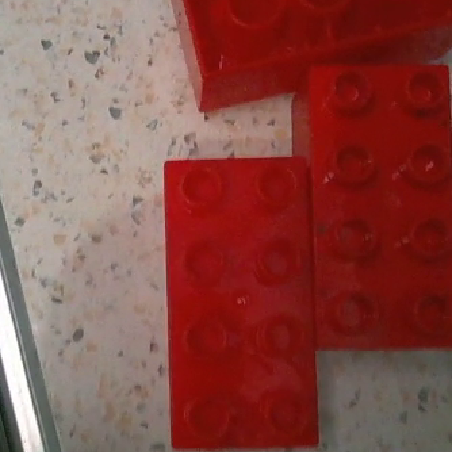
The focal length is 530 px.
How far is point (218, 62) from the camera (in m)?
0.117
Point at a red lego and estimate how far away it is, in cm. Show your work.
Position in the image: (241, 353)
Endpoints: (235, 160), (245, 447)
Size in the image = √((245 - 235)² + (447 - 160)²) = 287 px
Actual size ≈ 6.1 cm
Distance from the camera = focal length · actual size / size in the image = 530 · 6.1 / 287 = 11.3 cm
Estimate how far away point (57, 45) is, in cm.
13.8
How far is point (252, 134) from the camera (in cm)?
13.5
